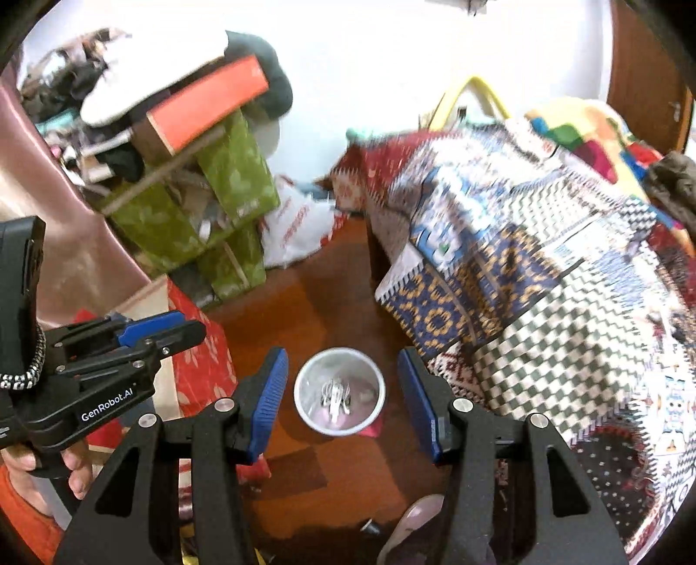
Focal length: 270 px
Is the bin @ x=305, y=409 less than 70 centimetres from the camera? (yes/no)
Yes

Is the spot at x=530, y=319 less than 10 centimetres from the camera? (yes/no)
No

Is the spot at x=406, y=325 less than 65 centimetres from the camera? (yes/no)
Yes

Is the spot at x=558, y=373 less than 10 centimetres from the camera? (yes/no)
No

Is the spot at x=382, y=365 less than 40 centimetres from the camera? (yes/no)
No

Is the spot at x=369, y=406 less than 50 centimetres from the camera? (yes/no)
No

